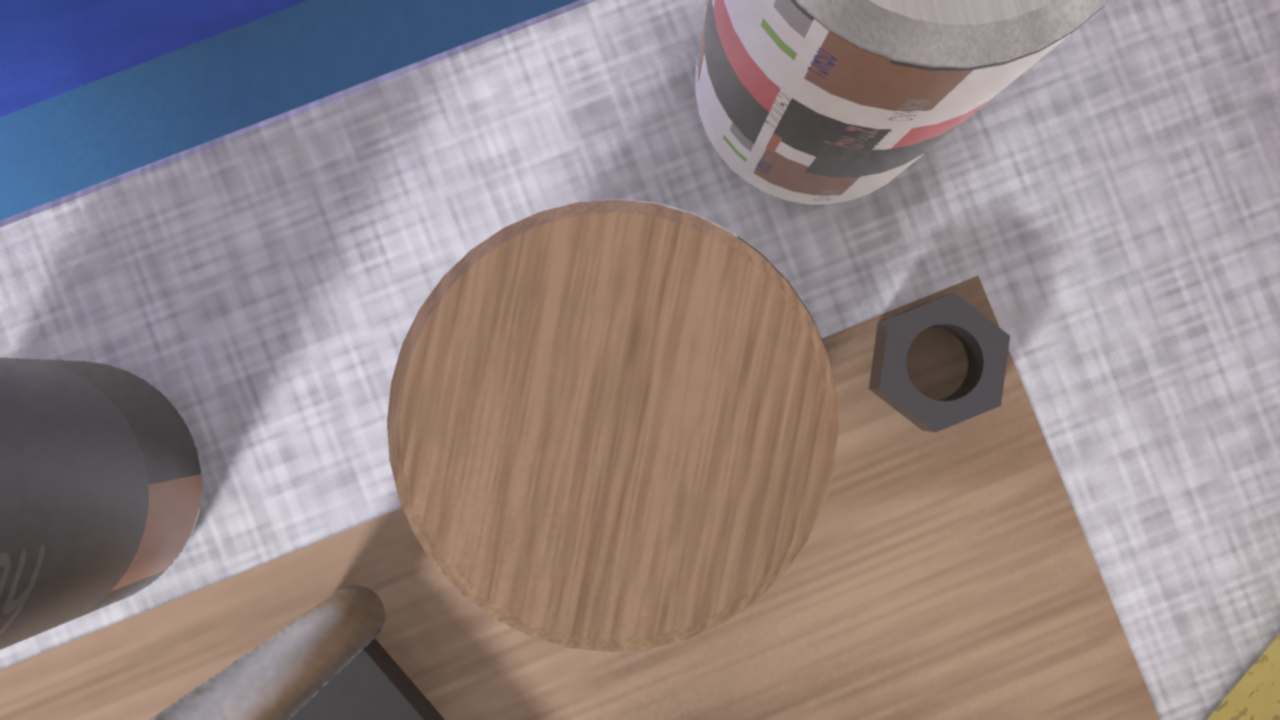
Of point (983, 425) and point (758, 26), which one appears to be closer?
point (758, 26)

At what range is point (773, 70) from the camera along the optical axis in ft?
0.652

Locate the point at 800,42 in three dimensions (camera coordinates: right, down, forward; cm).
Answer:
(2.1, -4.2, 17.8)

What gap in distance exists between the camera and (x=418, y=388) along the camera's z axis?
0.176 metres

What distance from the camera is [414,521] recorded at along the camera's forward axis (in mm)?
176

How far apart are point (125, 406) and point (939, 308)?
166 millimetres

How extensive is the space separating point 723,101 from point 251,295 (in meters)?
0.116

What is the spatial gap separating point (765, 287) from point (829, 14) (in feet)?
0.117

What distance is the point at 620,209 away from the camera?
0.177m

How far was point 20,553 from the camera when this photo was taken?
205mm

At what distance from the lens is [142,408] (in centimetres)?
27.0

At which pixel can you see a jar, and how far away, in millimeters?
(613, 425), 175 millimeters

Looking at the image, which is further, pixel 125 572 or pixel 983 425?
pixel 983 425

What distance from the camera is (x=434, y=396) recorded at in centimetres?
17.6

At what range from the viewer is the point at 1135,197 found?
29.4cm

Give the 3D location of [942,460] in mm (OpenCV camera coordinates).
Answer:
(66, 22, 293)

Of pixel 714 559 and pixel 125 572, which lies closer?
pixel 714 559

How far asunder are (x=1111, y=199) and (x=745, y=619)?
12.2cm
